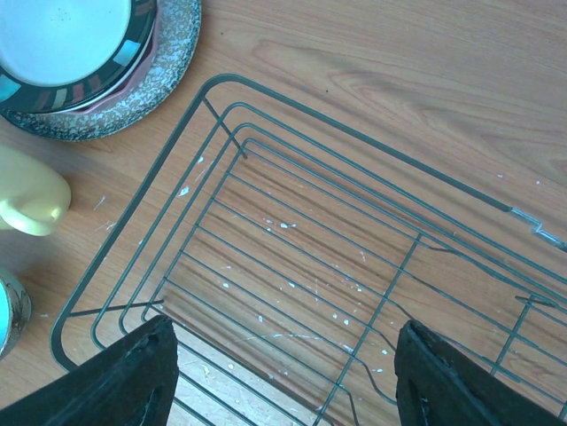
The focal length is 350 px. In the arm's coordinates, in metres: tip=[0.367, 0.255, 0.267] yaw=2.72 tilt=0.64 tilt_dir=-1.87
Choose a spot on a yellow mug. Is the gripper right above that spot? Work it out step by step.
Yellow mug: pixel (34, 191)
Where the gripper would land: (312, 283)
Error right in the image ≈ -0.260 m
Error up in the image ≈ 0.087 m
Image right, in the arm's axes = (cos(yaw), sin(yaw)) = (cos(2.72), sin(2.72)) = (-0.912, 0.409)
Image up, in the arm's axes = (-sin(yaw), cos(yaw)) = (-0.409, -0.912)
Move = error right * image right + error up * image up = -0.260 * (-0.912, 0.409) + 0.087 * (-0.409, -0.912) = (0.202, -0.186) m
New position = tip + move = (0.367, 0.255) + (0.202, -0.186) = (0.569, 0.069) m
Length of the move = sqrt(0.202^2 + (-0.186)^2) = 0.275 m
Lined up (within 0.02 m)? 0.275 >= 0.02, so no
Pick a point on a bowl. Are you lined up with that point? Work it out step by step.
Bowl: pixel (66, 51)
Where the gripper would land: (312, 283)
Error right in the image ≈ -0.248 m
Error up in the image ≈ 0.237 m
Image right, in the arm's axes = (cos(yaw), sin(yaw)) = (cos(2.72), sin(2.72)) = (-0.912, 0.409)
Image up, in the arm's axes = (-sin(yaw), cos(yaw)) = (-0.409, -0.912)
Move = error right * image right + error up * image up = -0.248 * (-0.912, 0.409) + 0.237 * (-0.409, -0.912) = (0.129, -0.318) m
New position = tip + move = (0.367, 0.255) + (0.129, -0.318) = (0.496, -0.063) m
Length of the move = sqrt(0.129^2 + (-0.318)^2) = 0.343 m
Lined up (within 0.02 m)? 0.343 >= 0.02, so no
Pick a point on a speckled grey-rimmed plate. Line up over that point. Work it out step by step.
Speckled grey-rimmed plate: pixel (180, 24)
Where the gripper would land: (312, 283)
Error right in the image ≈ -0.142 m
Error up in the image ≈ 0.284 m
Image right, in the arm's axes = (cos(yaw), sin(yaw)) = (cos(2.72), sin(2.72)) = (-0.912, 0.409)
Image up, in the arm's axes = (-sin(yaw), cos(yaw)) = (-0.409, -0.912)
Move = error right * image right + error up * image up = -0.142 * (-0.912, 0.409) + 0.284 * (-0.409, -0.912) = (0.013, -0.317) m
New position = tip + move = (0.367, 0.255) + (0.013, -0.317) = (0.380, -0.062) m
Length of the move = sqrt(0.013^2 + (-0.317)^2) = 0.317 m
Lined up before moving (within 0.02 m)? 0.317 >= 0.02, so no
